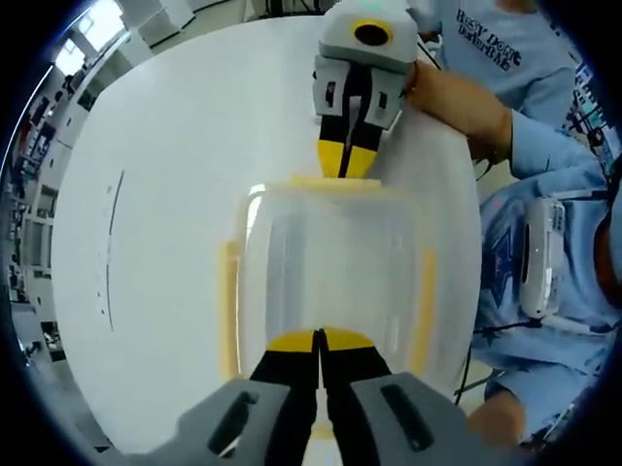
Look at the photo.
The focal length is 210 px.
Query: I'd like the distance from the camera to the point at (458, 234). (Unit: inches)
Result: 8.0
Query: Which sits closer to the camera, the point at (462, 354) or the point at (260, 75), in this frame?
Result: point at (462, 354)
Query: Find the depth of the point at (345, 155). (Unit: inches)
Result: 6.0
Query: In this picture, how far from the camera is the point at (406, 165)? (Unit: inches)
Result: 8.4
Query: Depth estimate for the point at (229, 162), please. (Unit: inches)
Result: 8.7
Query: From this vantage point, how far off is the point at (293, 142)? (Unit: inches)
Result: 8.7
